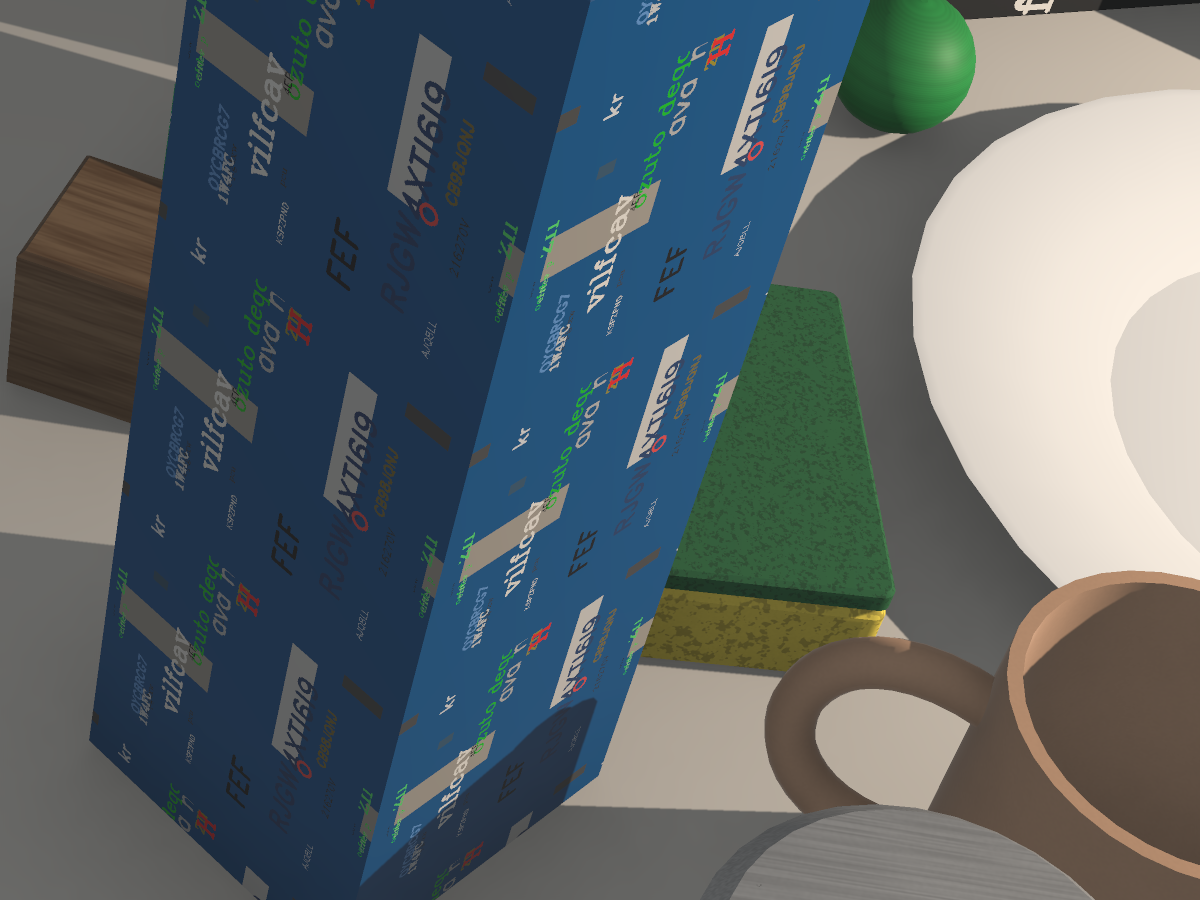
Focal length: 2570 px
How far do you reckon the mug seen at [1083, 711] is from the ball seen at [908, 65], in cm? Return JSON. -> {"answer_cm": 23.0}
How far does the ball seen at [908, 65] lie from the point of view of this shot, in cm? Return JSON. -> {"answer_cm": 68.2}
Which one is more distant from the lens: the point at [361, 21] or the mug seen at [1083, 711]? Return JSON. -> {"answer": "mug seen at [1083, 711]"}
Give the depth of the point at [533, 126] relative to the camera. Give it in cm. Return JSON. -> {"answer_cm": 34.4}
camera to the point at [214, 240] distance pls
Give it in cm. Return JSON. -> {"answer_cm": 40.4}
